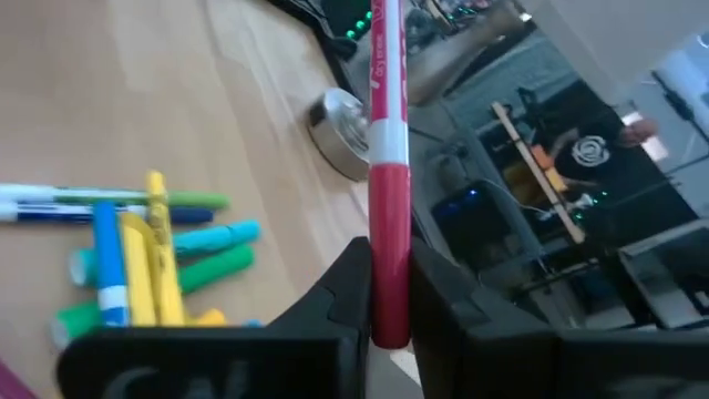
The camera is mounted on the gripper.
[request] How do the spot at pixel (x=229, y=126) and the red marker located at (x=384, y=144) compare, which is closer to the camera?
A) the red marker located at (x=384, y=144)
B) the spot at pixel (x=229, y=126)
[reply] A
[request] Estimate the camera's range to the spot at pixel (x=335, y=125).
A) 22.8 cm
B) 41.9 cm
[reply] B
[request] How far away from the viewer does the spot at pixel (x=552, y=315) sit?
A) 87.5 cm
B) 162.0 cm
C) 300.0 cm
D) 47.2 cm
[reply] C
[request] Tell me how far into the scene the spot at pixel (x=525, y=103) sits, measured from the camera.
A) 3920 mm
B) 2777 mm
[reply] B
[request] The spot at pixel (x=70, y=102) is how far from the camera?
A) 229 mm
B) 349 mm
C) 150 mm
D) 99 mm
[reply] A
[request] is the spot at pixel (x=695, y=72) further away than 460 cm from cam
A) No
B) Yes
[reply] A
